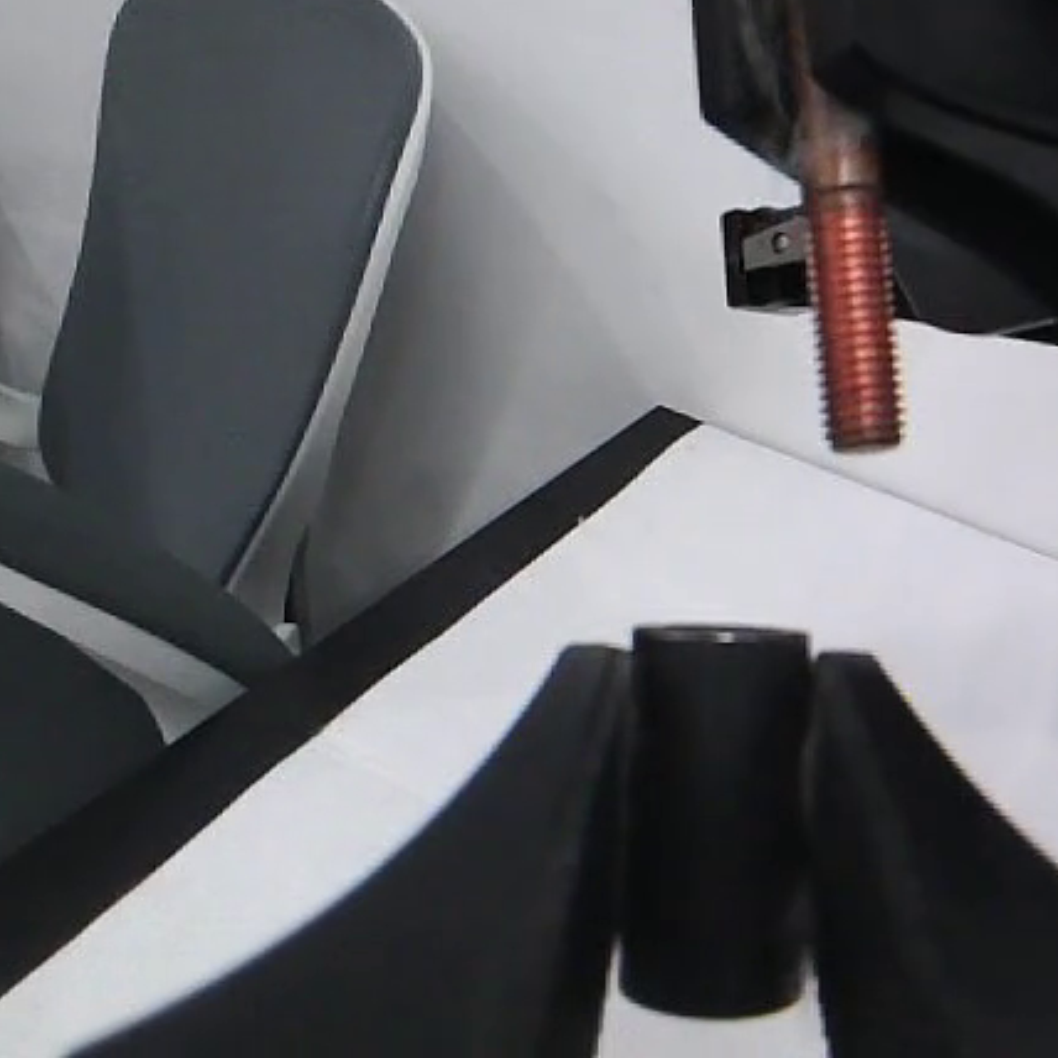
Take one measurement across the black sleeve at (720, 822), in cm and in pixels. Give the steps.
Real size ≈ 1.5 cm
Opposite edges: (630, 819), (803, 826)
Size in pixels = √((803 - 630)² + (826 - 819)²) = 173 px
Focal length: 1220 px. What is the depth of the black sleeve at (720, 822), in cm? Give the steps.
Depth = focal length · real size / size in pixels = 1220 · 1.5 / 173 = 10.6 cm
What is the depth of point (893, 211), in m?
0.167
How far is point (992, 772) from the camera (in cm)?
57.6
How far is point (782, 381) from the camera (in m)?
0.793
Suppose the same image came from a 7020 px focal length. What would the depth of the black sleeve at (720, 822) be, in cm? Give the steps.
Depth = focal length · real size / size in pixels = 7020 · 1.5 / 173 = 60.9 cm
